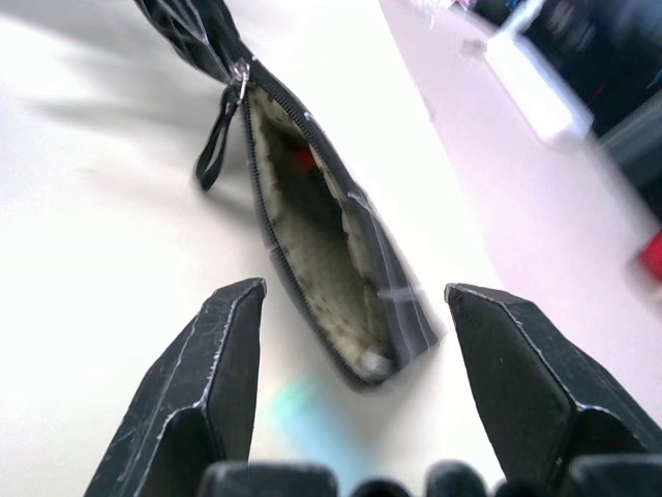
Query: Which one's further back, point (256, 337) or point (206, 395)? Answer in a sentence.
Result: That would be point (256, 337).
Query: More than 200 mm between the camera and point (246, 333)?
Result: No
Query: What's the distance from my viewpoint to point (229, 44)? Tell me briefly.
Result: Maybe 194 mm.
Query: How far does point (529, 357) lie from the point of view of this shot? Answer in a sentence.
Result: Its depth is about 67 mm.
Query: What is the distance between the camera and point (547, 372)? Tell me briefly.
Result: Roughly 64 mm.
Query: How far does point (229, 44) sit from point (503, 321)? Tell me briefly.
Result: Roughly 181 mm.
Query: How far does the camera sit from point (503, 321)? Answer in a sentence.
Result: It's about 76 mm away.
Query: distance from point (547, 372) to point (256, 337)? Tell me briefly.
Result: Looks like 56 mm.
